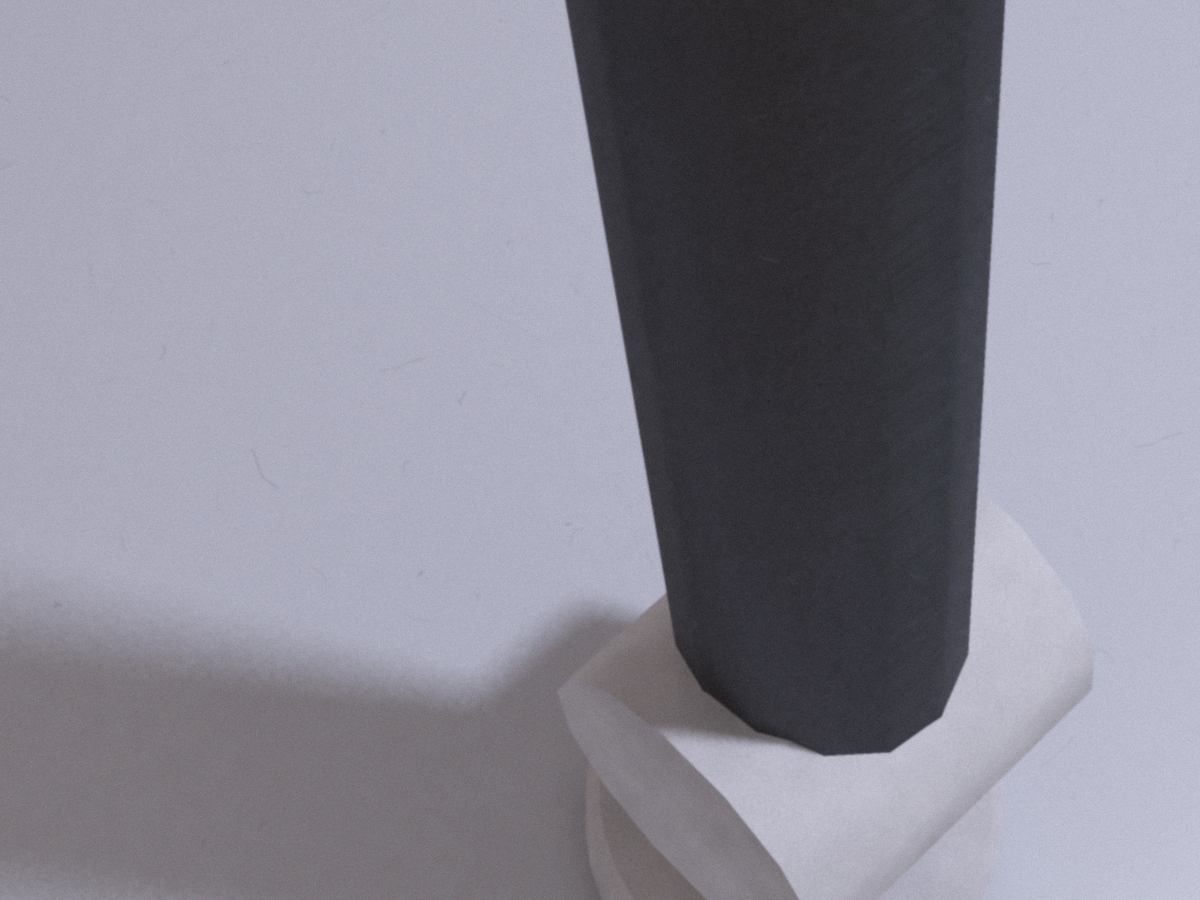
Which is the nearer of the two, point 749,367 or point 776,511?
point 749,367

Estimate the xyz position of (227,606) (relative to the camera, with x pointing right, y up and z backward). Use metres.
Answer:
(-0.119, -0.050, -0.744)

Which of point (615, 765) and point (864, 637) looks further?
point (615, 765)

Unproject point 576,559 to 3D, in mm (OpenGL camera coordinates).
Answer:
(-8, -35, -753)

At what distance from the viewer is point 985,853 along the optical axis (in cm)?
67.6

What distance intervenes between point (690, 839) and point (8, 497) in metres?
0.284

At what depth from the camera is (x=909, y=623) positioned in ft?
1.673

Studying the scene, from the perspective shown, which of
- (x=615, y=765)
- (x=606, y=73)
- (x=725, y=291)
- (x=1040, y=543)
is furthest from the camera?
(x=1040, y=543)

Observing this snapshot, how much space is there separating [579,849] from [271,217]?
0.248 m

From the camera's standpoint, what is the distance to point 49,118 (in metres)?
0.823

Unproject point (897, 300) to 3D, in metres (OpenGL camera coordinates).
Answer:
(0.052, 0.026, -0.406)

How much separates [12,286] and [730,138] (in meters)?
0.482

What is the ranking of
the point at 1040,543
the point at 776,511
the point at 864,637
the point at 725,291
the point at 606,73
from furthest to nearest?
1. the point at 1040,543
2. the point at 864,637
3. the point at 776,511
4. the point at 725,291
5. the point at 606,73

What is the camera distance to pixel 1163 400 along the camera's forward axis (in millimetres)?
779

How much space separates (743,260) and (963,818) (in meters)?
0.331

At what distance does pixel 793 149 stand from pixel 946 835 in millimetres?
359

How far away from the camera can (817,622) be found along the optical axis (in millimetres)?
496

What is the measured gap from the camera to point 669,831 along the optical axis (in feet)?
1.997

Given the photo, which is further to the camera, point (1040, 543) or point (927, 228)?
point (1040, 543)

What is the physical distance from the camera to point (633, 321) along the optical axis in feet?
1.443

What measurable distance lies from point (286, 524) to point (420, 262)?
0.106m

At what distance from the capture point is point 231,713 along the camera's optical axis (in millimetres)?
729

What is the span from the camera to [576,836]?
0.713m
